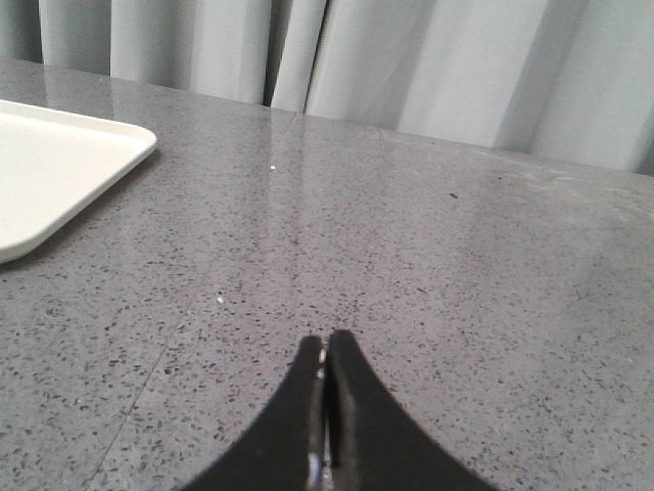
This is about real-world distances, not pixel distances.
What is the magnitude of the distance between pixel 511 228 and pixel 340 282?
186 millimetres

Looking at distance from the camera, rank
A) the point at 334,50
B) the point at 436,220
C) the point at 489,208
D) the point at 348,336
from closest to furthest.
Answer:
the point at 348,336
the point at 436,220
the point at 489,208
the point at 334,50

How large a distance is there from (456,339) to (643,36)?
50.7cm

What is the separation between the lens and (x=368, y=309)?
10.75 inches

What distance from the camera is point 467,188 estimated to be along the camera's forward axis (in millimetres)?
475

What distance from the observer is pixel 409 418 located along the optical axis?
0.079 metres

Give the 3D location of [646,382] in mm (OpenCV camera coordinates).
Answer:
(164, 76, 258)

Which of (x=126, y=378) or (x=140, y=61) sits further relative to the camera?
(x=140, y=61)

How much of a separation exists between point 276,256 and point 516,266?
16.8 centimetres

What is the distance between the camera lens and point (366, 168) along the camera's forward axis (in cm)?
48.0

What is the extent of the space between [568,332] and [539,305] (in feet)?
0.086

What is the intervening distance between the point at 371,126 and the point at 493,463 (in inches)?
18.63

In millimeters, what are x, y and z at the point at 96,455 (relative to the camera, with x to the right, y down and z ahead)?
(-77, 75, 171)

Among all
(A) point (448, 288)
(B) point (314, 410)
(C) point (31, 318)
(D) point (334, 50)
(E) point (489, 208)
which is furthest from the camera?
(D) point (334, 50)

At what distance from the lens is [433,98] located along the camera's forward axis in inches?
25.05

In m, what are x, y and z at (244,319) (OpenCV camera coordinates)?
(-0.039, 0.042, 0.247)

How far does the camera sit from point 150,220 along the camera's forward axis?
0.319 meters

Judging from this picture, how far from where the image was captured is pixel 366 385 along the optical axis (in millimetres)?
89

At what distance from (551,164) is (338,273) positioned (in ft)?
1.354

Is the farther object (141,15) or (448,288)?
(141,15)

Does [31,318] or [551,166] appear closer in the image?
[31,318]

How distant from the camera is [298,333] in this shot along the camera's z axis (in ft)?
0.804

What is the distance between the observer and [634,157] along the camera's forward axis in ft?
2.042
